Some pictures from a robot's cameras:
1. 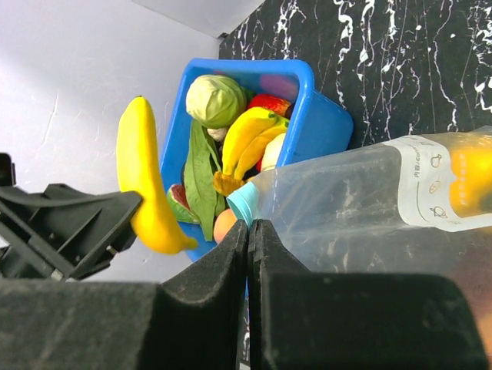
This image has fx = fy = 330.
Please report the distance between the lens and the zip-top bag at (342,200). Roughly 7.4 inches from the viewpoint.
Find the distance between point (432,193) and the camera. I'd say 8.2 inches.
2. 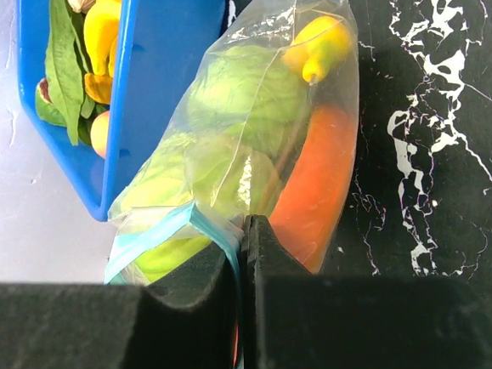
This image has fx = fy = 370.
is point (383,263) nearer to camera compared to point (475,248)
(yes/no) no
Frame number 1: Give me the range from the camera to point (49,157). The depth is 24.8 inches.
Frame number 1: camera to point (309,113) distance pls Maybe 14.6 inches.
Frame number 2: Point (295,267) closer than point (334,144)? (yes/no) yes
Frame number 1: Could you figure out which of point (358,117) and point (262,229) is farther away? Point (358,117) sits farther back.
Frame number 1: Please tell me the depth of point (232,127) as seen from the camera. Somewhere near 21.0 inches.
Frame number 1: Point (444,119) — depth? 13.6 inches.
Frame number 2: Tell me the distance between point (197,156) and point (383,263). Roughly 8.2 inches in a straight line.
